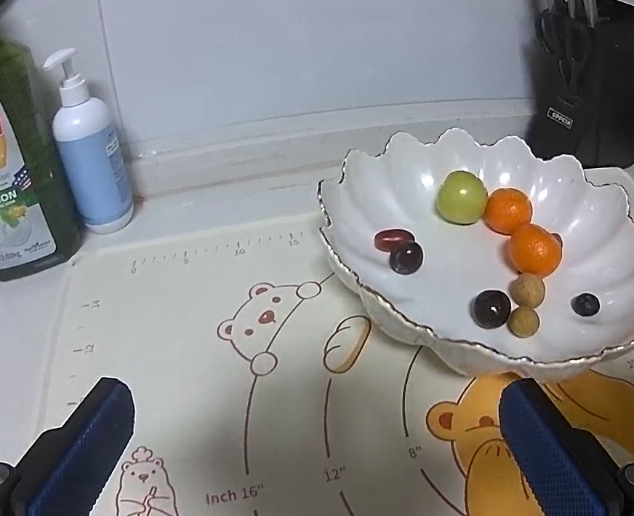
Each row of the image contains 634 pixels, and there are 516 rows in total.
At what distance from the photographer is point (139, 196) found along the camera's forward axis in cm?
46.9

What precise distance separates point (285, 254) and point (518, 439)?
31.1 centimetres

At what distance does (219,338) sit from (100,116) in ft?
0.750

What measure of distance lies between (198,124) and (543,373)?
403 mm

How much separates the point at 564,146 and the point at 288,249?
0.367 meters

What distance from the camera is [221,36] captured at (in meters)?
0.402

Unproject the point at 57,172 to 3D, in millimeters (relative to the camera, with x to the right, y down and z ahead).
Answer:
(-238, -78, 356)

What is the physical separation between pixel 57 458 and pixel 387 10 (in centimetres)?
48.9

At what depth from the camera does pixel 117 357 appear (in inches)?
11.98

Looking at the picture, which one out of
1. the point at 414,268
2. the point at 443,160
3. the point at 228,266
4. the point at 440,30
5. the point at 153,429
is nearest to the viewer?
the point at 153,429

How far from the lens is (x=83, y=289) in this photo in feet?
1.181

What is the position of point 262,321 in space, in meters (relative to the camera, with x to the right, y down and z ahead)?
(-0.041, 0.048, 0.333)

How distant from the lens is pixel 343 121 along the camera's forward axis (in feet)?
1.624

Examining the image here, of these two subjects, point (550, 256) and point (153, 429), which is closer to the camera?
point (153, 429)

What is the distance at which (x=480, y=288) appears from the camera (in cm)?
34.4

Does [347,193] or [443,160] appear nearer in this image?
[347,193]

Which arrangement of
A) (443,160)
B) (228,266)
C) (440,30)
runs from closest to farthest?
(228,266)
(443,160)
(440,30)

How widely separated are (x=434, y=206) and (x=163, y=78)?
300 mm

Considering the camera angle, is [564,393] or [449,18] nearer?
[564,393]

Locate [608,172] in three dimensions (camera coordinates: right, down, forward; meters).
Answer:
(0.388, -0.112, 0.496)

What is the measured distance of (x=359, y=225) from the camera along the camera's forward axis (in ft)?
1.227

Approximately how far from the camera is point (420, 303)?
33.1 cm

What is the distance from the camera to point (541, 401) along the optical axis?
94 millimetres
